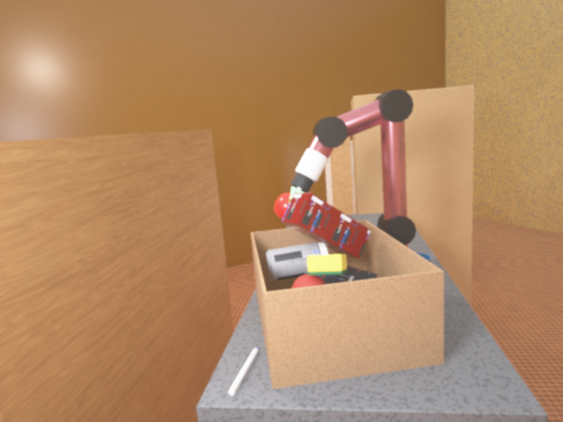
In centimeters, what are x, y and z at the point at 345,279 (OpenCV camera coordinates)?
(14.3, 15.3, 92.4)

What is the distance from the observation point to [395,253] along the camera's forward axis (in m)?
0.877

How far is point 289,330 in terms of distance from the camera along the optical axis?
66.9 cm

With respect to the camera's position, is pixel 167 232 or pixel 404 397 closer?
pixel 404 397

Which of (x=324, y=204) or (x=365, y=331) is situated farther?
(x=324, y=204)

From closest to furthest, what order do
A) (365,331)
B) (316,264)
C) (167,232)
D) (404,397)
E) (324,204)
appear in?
(404,397), (365,331), (316,264), (324,204), (167,232)

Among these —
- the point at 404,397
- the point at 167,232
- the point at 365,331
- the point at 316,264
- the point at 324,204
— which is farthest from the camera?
the point at 167,232

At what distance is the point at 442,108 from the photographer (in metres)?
1.842

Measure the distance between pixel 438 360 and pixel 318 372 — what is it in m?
0.211

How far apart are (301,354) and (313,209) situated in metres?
0.314

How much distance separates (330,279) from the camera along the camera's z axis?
923 millimetres

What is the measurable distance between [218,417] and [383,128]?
812 mm

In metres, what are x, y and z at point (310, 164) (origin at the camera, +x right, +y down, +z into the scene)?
(0.081, -0.126, 1.131)

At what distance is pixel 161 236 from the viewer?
4.439 feet

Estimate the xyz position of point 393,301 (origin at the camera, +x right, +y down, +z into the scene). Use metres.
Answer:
(0.185, 0.151, 0.683)

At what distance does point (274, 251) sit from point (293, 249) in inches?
1.63

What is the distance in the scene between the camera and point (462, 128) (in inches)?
72.77

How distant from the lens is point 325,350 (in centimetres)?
68.4

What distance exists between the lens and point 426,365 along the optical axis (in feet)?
2.342

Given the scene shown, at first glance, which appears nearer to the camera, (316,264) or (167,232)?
(316,264)

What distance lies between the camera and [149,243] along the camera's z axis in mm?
1266

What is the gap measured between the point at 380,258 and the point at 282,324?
0.393 metres

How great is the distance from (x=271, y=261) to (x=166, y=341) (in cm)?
66.1
